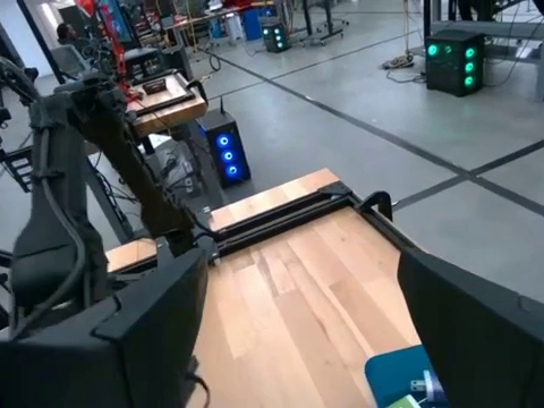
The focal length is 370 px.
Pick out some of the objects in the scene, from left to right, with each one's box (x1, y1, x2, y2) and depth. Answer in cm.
- black metal frame: [112, 181, 416, 274]; 75.2 cm
- black computer tower: [197, 109, 250, 188]; 263.2 cm
- blue bin: [243, 9, 263, 41]; 673.6 cm
- black computer tower: [262, 23, 290, 53]; 621.2 cm
- black computer tower: [425, 31, 484, 96]; 320.0 cm

